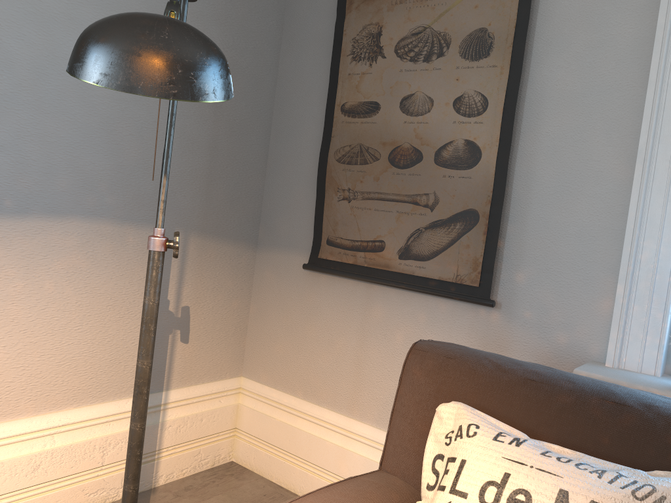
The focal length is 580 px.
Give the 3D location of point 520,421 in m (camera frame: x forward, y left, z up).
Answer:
(1.17, -0.37, -0.35)

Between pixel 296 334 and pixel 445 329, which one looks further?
pixel 296 334

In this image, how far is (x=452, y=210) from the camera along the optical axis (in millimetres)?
1910

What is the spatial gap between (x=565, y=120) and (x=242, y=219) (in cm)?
129

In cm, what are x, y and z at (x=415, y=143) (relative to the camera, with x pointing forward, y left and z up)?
(200, -27, 36)

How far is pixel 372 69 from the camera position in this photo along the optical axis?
2118 millimetres

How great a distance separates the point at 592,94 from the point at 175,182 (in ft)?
4.66

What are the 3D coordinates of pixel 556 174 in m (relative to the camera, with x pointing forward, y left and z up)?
(1.75, -0.67, 0.22)

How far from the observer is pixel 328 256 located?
2227mm

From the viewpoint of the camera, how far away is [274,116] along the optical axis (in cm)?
247

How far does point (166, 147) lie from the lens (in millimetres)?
1163

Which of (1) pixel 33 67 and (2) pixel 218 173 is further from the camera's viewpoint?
(2) pixel 218 173

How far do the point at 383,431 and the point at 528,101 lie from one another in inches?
48.2

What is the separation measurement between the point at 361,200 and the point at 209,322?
0.80 metres

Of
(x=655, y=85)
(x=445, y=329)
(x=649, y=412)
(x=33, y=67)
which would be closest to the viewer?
(x=649, y=412)

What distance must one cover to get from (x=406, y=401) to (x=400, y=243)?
2.59 feet

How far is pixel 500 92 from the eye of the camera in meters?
1.82

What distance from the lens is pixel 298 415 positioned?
7.53ft

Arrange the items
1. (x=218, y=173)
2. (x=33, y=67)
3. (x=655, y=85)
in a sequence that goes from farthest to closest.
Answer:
(x=218, y=173), (x=33, y=67), (x=655, y=85)

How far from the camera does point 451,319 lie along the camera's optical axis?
6.37ft

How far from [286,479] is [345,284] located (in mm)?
815

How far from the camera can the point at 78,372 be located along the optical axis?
6.32 feet

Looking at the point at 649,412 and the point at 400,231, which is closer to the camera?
the point at 649,412
